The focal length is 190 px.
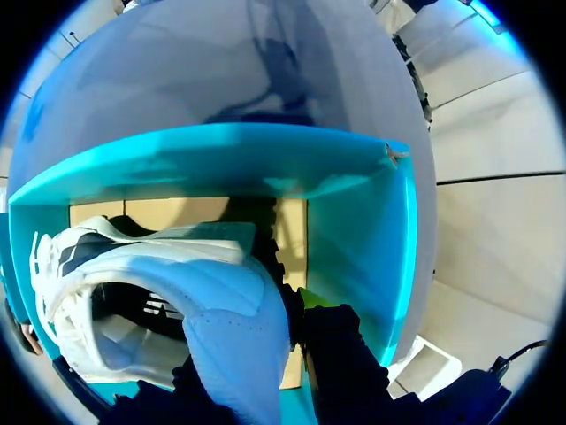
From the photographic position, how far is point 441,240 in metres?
0.88

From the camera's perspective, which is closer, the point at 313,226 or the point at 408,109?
the point at 313,226

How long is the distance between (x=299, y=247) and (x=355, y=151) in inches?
5.73

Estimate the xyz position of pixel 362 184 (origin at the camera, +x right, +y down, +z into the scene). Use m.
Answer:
(0.041, -0.017, 0.089)

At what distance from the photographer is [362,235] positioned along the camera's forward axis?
91 millimetres

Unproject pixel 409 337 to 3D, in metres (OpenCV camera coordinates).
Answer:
(0.242, 0.228, 0.234)

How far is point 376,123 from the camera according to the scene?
21.1 centimetres

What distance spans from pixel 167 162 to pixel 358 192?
9.1 centimetres

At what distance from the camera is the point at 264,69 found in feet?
0.61

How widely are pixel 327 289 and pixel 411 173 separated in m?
0.11

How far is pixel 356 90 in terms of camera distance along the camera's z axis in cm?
20.6

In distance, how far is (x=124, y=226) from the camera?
0.16 m

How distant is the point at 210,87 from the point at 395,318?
272 mm

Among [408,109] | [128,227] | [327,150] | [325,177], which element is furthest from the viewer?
[408,109]

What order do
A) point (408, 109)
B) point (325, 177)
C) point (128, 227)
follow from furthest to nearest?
1. point (408, 109)
2. point (128, 227)
3. point (325, 177)

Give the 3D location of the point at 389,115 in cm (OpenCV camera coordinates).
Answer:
(16.0, -15.0, 21.4)

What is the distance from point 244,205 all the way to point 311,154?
132 mm

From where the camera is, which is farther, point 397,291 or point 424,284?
point 424,284

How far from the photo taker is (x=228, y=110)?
0.601ft

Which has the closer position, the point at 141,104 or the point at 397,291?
the point at 397,291

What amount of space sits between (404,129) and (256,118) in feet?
0.72

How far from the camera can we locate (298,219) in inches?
7.58

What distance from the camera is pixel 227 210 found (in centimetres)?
18.3
